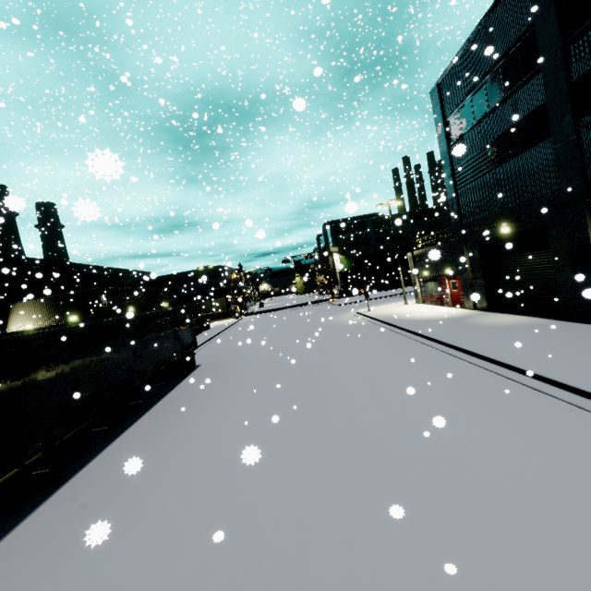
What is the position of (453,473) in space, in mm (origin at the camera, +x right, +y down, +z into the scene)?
(2902, 3257, 5414)

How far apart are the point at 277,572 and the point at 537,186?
55.9ft

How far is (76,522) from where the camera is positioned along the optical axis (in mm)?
5980

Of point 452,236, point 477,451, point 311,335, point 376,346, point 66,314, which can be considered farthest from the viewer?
point 452,236

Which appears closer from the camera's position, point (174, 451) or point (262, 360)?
point (174, 451)

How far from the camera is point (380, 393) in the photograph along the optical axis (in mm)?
9539

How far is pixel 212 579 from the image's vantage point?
4.21 metres

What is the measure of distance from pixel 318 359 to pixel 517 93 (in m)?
15.6

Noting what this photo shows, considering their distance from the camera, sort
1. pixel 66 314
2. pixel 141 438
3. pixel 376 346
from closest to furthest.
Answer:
pixel 141 438, pixel 376 346, pixel 66 314

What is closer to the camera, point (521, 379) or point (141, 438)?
point (521, 379)

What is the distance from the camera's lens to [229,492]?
19.7ft

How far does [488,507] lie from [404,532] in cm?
139

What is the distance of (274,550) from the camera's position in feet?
14.7

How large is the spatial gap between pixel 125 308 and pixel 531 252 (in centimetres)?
3089

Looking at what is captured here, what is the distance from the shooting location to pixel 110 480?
7309mm

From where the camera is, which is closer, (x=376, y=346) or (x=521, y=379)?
(x=521, y=379)

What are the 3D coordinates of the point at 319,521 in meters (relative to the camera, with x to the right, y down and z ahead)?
(0.39, 3.73, 4.88)

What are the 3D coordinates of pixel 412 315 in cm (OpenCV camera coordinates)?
(867, 147, 2192)

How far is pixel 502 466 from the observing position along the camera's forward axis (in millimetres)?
5352

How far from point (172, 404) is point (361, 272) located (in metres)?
49.2

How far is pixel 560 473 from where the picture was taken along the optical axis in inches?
196

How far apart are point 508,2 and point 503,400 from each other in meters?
17.3

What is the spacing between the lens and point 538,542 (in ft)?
12.7
